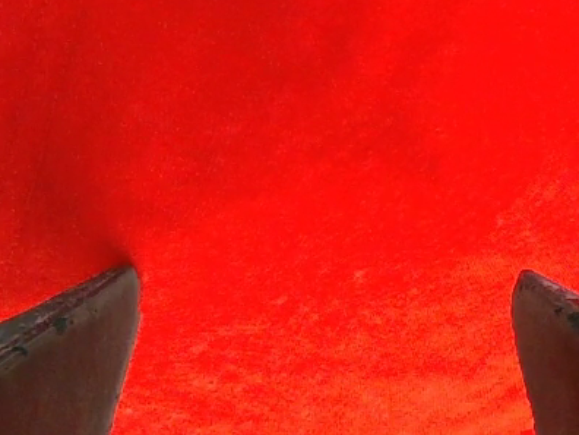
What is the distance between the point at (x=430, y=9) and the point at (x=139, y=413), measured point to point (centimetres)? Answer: 13.2 cm
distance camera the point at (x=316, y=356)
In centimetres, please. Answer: 18.0 cm
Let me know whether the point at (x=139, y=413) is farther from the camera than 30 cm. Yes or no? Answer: No
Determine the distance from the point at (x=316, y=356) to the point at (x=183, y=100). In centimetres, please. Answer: 8.5 cm
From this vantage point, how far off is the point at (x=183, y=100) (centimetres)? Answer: 13.4 cm
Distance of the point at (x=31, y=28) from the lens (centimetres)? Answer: 12.1 cm
